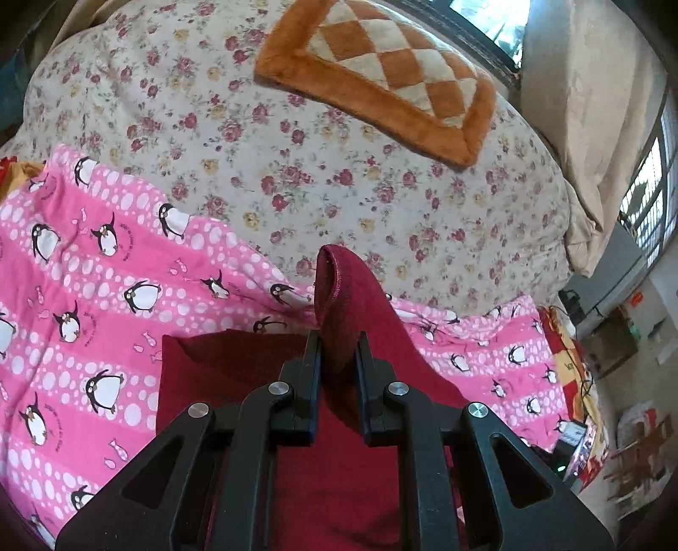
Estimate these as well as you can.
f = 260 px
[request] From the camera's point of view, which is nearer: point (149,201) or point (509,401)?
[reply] Point (149,201).
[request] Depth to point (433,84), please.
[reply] 12.7 in.
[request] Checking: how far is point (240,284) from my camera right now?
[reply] 13.6 in.
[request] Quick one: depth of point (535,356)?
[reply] 19.1 in.
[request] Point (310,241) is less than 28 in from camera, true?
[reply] Yes.
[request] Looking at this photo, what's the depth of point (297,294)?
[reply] 13.2 in.
